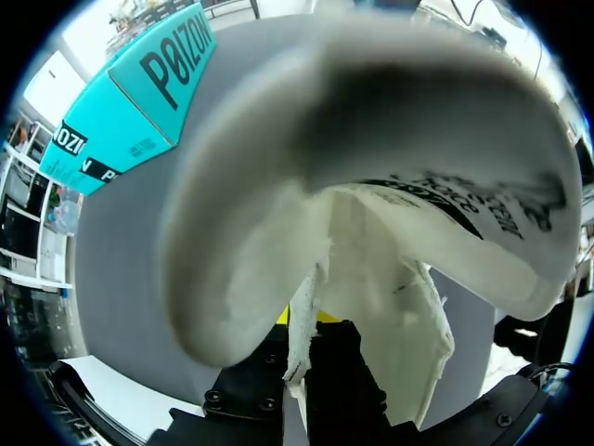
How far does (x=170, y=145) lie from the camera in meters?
0.21

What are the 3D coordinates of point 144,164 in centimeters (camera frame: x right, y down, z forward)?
(-22.8, -9.4, 21.6)

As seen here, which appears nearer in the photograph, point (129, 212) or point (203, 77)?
point (129, 212)

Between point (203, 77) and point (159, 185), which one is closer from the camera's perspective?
point (159, 185)

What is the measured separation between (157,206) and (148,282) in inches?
3.65

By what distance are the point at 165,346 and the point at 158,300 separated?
0.06 meters

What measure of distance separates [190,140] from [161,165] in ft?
0.17

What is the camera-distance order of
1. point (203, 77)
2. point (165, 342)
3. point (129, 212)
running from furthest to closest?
point (203, 77) → point (129, 212) → point (165, 342)

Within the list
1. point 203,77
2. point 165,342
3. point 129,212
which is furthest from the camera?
point 203,77

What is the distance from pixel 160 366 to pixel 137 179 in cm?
25.5

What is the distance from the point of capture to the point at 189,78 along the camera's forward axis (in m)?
0.22

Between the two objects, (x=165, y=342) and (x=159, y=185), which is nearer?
(x=165, y=342)

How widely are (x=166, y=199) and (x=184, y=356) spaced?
0.18 m

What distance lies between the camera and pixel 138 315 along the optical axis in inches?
6.46

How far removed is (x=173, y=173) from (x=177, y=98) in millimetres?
121

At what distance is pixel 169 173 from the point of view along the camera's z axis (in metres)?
0.20

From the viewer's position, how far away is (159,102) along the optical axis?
0.16m

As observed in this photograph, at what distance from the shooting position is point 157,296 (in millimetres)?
169

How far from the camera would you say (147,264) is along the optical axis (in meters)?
0.18

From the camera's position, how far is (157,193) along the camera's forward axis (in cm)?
20.0

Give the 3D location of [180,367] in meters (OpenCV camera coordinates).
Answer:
(-0.130, 0.156, 0.148)

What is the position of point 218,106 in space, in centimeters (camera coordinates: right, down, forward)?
(-11.4, -17.6, 22.8)

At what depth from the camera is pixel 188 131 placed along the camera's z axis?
0.724 ft
